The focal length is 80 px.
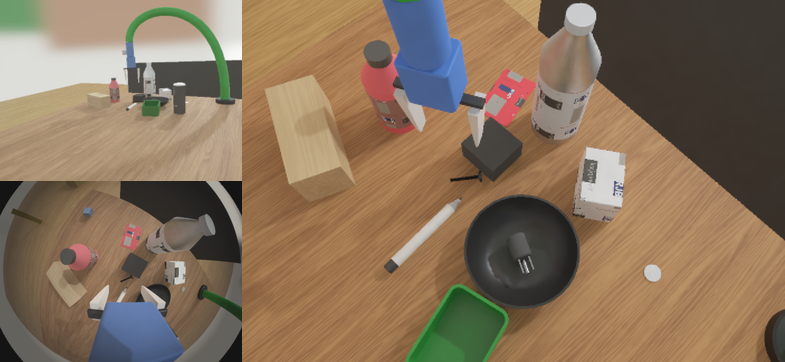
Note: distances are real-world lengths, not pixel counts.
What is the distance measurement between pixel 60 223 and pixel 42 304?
3.845ft

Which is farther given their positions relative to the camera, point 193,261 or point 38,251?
point 38,251

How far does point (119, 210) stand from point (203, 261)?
1753 mm

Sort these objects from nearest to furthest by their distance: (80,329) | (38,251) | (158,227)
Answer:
(158,227) < (80,329) < (38,251)

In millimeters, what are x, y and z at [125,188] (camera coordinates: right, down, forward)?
(32, -584, 373)

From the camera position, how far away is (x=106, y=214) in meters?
0.240

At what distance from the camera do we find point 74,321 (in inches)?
11.67

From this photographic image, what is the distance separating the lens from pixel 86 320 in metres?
0.296

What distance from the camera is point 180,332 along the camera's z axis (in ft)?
1.131

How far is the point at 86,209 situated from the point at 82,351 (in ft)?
2.622

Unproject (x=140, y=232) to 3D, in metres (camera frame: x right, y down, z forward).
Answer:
(0.066, -0.134, 0.254)

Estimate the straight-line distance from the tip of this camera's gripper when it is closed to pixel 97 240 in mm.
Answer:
186

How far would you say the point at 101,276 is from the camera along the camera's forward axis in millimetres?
271

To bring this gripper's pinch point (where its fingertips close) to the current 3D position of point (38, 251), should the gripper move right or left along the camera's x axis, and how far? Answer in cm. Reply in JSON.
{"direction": "left", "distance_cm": 141.0}

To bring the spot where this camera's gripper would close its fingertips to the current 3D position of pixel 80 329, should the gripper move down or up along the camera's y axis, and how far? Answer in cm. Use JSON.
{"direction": "down", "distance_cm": 25.1}

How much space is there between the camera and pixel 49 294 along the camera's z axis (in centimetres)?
27.4

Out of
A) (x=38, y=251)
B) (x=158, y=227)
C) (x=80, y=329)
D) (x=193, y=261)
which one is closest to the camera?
(x=158, y=227)

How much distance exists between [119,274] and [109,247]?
0.308 ft

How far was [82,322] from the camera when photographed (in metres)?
0.297

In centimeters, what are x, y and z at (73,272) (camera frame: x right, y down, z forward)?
(-17.1, 0.3, 26.5)

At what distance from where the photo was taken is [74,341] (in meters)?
0.323

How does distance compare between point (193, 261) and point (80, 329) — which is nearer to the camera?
point (193, 261)

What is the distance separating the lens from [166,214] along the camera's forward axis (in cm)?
43.2

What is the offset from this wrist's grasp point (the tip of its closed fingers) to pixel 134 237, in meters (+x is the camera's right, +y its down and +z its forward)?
(0.035, -0.148, 0.095)

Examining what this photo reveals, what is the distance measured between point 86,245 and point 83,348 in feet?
2.009

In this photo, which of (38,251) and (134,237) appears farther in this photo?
(38,251)

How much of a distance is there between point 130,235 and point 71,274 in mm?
239
